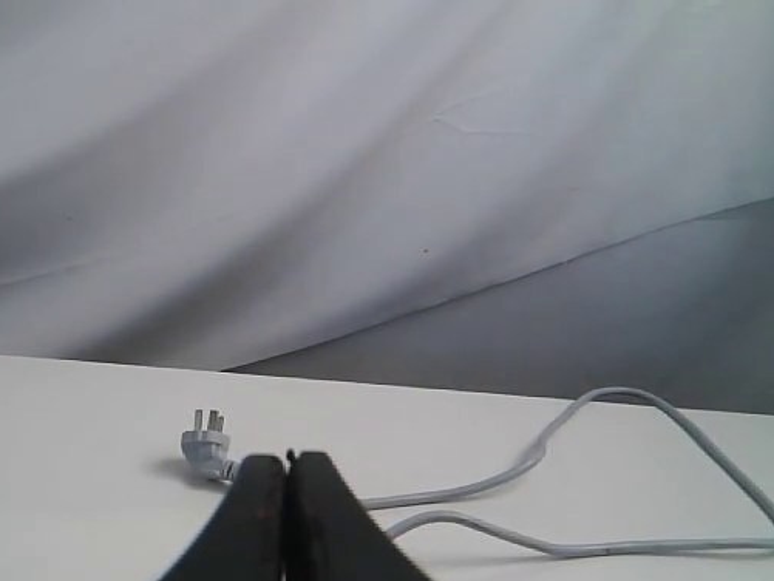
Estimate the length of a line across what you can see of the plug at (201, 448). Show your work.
Actual span ≈ 3.3 cm
Edges: (184, 454), (229, 441)
Span in the image = √((229 - 184)² + (454 - 441)²) = 47 px
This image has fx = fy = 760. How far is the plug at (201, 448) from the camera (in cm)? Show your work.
Depth = focal length × actual span / span in the image = 760 × 3.3 / 47 = 53.4 cm
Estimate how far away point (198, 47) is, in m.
0.829
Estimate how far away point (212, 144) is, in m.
0.858
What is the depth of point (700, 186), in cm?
92.1
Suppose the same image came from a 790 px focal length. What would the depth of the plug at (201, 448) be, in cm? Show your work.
Depth = focal length × actual span / span in the image = 790 × 3.3 / 47 = 55.5 cm
